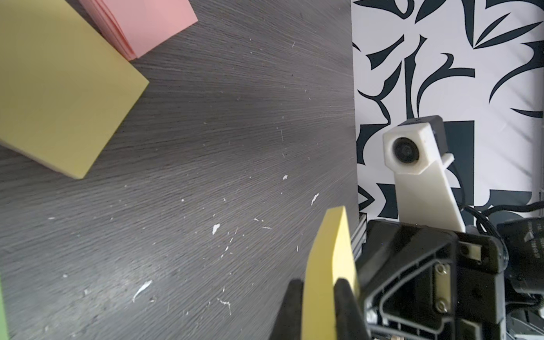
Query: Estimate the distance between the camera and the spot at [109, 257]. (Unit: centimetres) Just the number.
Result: 19.8
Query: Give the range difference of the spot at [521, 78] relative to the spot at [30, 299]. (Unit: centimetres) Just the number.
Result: 34.6
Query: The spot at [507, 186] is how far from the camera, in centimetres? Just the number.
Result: 56.8
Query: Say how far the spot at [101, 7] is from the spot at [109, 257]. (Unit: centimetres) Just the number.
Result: 14.8
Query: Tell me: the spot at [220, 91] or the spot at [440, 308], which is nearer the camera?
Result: spot at [440, 308]
